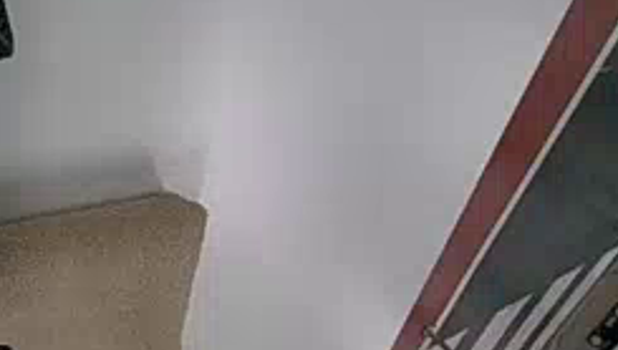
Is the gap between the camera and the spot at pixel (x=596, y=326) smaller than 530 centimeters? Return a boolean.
false
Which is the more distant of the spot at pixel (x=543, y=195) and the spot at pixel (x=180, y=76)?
the spot at pixel (x=543, y=195)
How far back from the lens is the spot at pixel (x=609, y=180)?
about 409 centimeters
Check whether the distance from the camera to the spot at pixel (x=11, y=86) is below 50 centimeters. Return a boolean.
true
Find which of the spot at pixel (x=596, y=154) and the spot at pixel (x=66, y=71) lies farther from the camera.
the spot at pixel (x=596, y=154)
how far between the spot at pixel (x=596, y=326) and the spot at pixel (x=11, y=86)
about 851 centimeters
